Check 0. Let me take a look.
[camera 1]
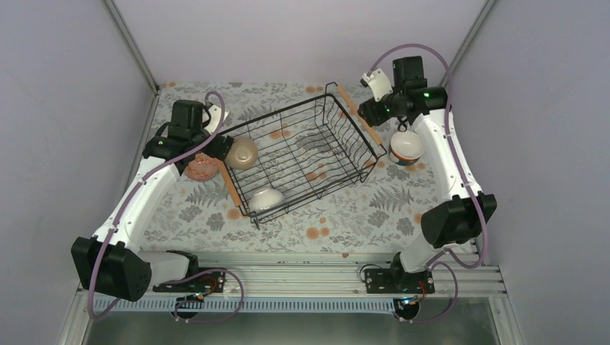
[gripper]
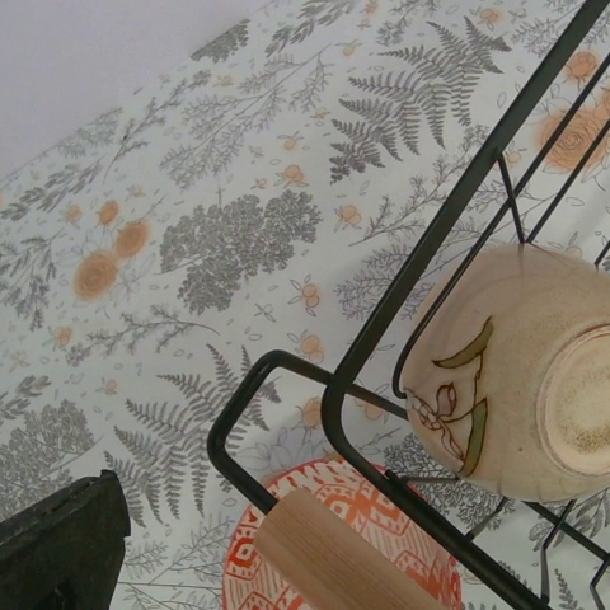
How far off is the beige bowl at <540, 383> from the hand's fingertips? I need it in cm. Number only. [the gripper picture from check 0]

11.7

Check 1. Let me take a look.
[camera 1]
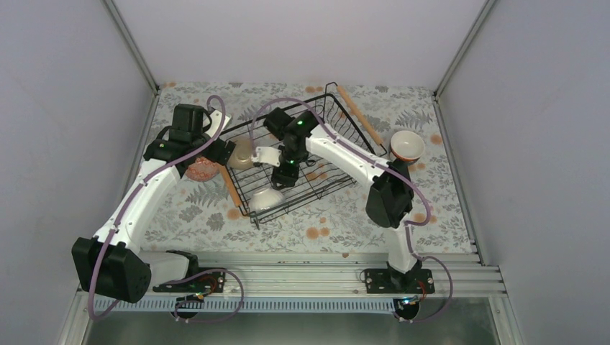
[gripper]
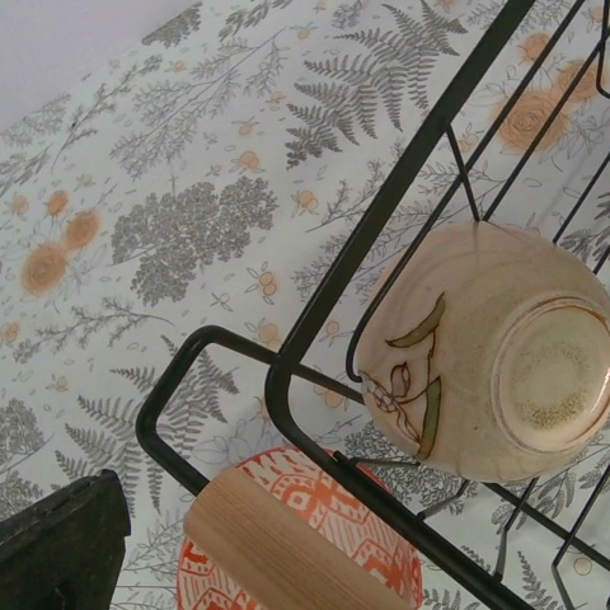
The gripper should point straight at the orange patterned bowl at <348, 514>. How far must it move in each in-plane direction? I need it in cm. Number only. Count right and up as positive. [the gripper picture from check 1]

-1.5, -15.3

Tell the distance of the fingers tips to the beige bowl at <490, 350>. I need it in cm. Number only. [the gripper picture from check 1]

10.7

